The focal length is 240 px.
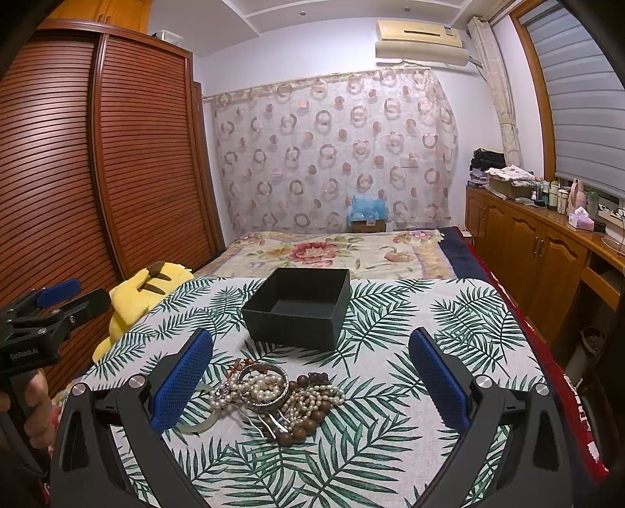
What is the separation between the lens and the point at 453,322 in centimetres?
30.3

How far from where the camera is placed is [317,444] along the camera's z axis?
182 mm

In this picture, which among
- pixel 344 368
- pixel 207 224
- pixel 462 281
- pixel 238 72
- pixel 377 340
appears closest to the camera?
pixel 344 368

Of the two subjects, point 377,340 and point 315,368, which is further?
point 377,340

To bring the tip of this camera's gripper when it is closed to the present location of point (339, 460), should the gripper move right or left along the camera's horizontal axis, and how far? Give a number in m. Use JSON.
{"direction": "right", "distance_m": 0.025}

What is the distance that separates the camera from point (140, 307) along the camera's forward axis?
0.584 m

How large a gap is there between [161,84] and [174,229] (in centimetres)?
84.3

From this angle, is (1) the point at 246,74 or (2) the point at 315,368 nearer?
(2) the point at 315,368

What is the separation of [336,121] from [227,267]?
1.599m

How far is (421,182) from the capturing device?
6.301 feet

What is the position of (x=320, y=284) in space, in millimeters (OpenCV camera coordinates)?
(16, 35, 399)

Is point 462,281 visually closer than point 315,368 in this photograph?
No

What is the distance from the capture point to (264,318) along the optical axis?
0.304 metres

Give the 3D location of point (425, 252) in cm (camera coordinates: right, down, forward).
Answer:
(60.6, -5.9, 117.7)

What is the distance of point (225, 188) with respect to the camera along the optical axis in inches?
90.21

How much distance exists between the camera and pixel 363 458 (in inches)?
6.34

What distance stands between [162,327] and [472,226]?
2.311m

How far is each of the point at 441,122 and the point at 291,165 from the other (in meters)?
1.464

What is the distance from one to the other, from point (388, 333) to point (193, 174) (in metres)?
1.404

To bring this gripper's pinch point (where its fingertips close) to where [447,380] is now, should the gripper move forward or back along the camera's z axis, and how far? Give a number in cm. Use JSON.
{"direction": "back", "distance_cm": 6.1}

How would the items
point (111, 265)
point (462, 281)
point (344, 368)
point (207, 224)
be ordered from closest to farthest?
point (344, 368) < point (462, 281) < point (111, 265) < point (207, 224)

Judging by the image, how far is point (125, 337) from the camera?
352 millimetres

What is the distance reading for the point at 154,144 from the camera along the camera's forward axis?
0.907 meters

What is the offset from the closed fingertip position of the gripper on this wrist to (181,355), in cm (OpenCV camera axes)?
(-5.4, 0.1, -4.6)

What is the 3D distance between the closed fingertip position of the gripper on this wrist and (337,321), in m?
0.184

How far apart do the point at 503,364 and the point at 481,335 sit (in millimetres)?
62

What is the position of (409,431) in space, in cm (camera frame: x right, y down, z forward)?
(9.5, 16.2, 17.6)
